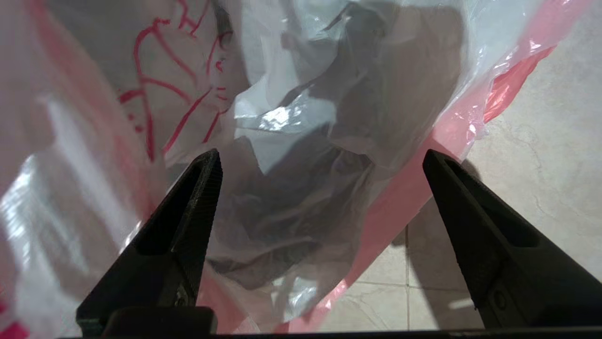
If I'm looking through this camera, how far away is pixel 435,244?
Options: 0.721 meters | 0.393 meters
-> 0.393 meters
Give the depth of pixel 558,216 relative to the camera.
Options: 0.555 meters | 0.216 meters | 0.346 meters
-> 0.346 meters
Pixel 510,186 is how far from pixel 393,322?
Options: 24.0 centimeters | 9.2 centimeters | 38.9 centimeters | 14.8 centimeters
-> 24.0 centimeters
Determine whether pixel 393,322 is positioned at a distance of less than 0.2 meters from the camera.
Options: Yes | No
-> No
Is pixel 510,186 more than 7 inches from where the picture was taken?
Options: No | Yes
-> Yes
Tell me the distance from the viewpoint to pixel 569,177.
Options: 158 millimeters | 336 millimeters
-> 336 millimeters
